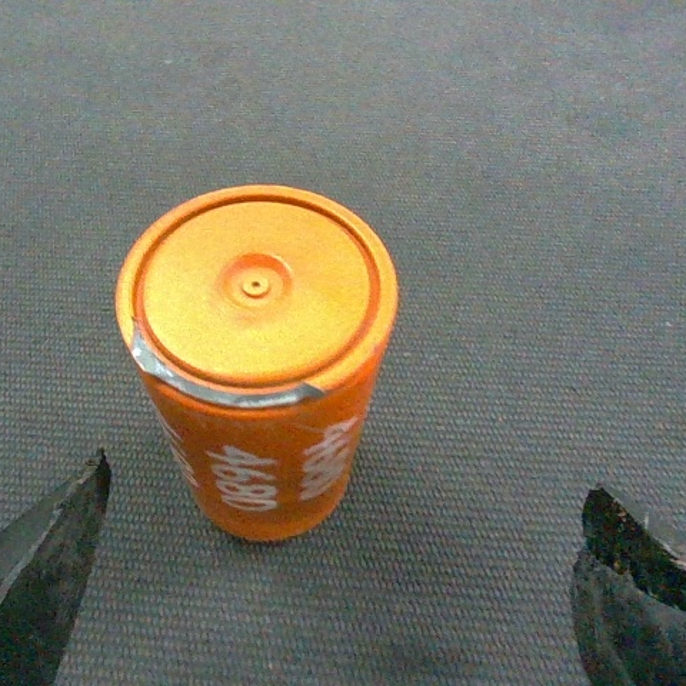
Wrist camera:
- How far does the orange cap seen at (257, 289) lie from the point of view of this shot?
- 9.3 centimeters, roughly.
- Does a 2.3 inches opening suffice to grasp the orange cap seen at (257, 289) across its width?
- yes
